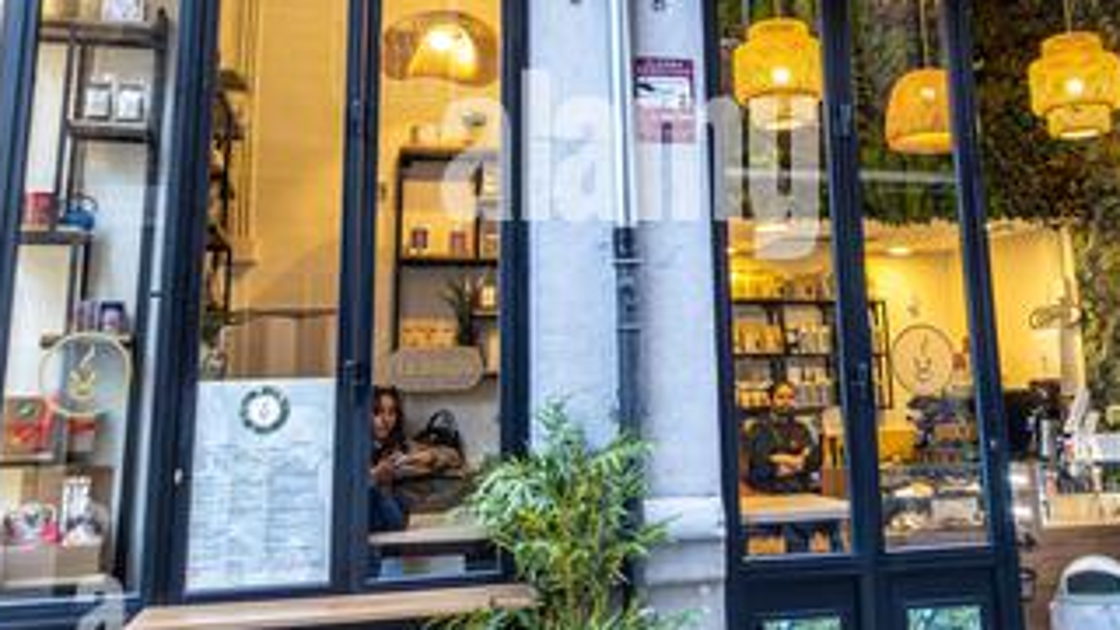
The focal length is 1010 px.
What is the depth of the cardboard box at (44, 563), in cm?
346.6
